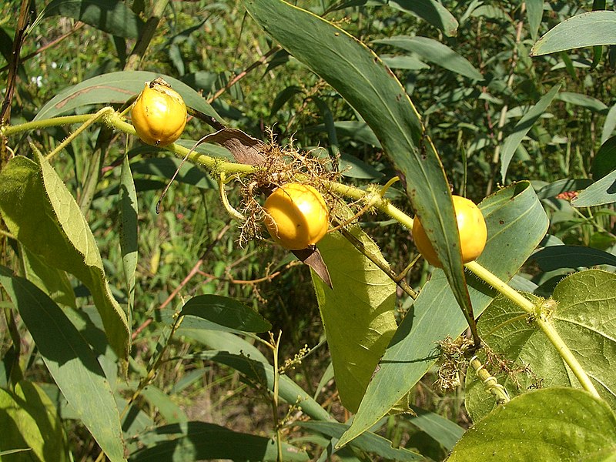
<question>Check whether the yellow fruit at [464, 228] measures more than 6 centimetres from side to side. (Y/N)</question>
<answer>N</answer>
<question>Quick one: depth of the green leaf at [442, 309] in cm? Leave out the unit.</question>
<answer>33.1</answer>
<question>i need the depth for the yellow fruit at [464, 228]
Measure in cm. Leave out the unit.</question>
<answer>29.4</answer>
